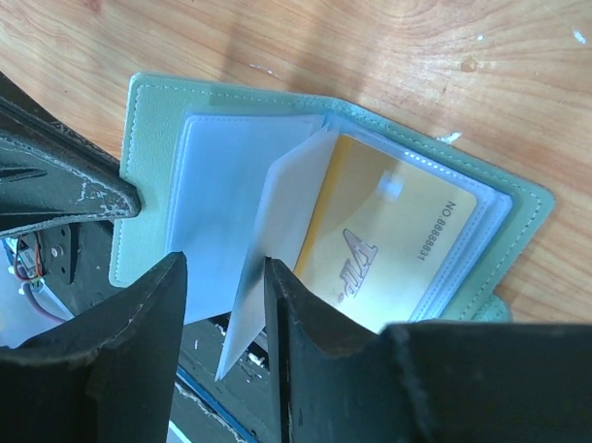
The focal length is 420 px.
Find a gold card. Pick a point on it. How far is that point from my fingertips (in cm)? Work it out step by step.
Where the fingertips would meet: pixel (223, 263), depth ≈ 14.9 cm
Gold card: pixel (391, 212), depth ≈ 15.2 cm
Ahead = object depth - fingertip depth = 15.2 - 14.9 = 0.3 cm
Right of the fingertips ≈ 6.1 cm
Down from the fingertips ≈ -1.8 cm
Straight-line distance = √(ahead² + right² + down²) = √(0.3² + 6.1² + (-1.8)²) = 6.4 cm
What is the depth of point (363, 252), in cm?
16.4
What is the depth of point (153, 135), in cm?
15.2
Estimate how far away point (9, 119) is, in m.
0.14
